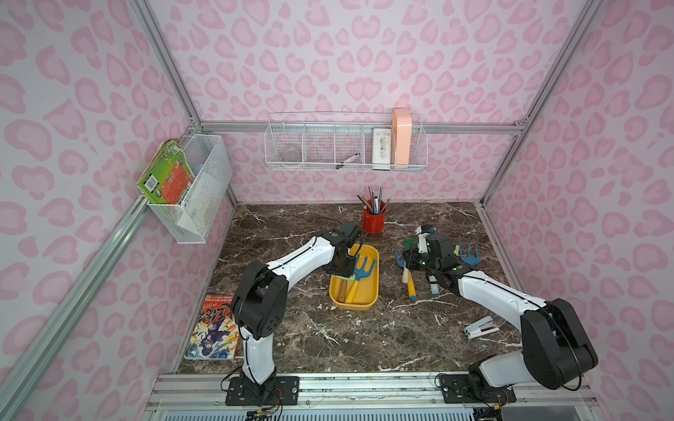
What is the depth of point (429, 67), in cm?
84.3
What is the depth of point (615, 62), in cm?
67.4
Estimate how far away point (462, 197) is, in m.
1.27
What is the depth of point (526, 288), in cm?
100.6
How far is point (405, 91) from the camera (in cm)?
90.0
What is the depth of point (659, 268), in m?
0.59
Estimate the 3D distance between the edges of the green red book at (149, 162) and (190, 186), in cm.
14.4
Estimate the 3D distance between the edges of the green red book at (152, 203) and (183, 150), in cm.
18.4
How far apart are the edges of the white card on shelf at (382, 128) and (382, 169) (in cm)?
15.1
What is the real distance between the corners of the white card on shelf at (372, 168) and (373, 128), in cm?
14.4
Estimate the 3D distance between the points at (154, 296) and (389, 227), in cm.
86.4
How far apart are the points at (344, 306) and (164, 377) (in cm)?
57.8
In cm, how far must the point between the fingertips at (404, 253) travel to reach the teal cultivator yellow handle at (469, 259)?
31.4
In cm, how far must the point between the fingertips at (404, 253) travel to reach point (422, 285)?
15.3
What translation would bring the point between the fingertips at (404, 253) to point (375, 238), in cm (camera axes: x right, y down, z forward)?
-8.0, -3.9, 18.9
